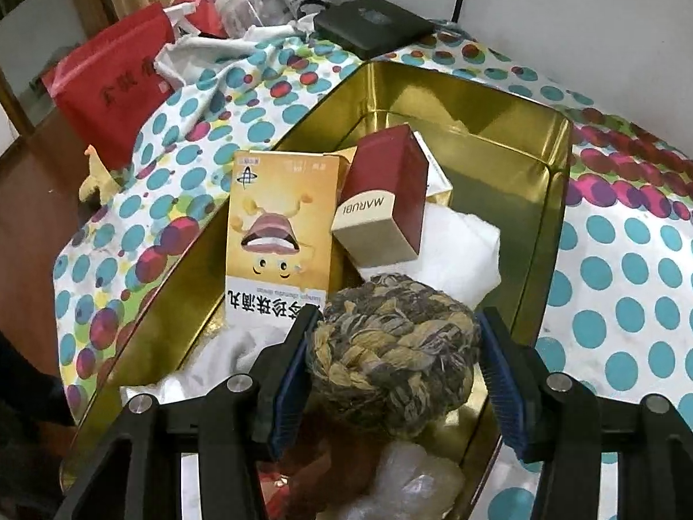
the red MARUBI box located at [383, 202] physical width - 4 cm
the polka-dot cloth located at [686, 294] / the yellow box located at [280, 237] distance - 26 cm
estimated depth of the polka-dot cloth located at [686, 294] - 18 cm
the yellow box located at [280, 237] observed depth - 14 cm
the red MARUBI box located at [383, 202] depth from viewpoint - 13 cm
